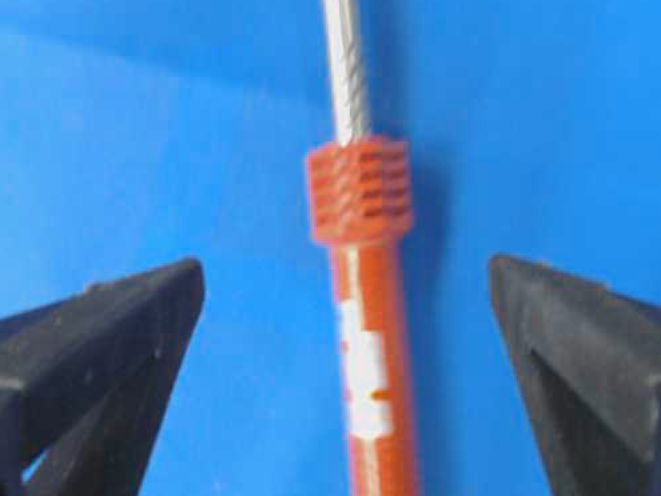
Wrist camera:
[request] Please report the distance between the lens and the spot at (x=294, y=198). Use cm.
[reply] 21.5 cm
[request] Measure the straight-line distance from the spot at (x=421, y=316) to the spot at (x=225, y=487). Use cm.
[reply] 6.3 cm
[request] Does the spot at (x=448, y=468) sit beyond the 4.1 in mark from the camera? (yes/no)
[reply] yes
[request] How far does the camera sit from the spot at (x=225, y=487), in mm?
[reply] 213 mm
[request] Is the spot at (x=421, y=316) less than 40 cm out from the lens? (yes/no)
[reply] yes
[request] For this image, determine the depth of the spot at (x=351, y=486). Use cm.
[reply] 20.8 cm
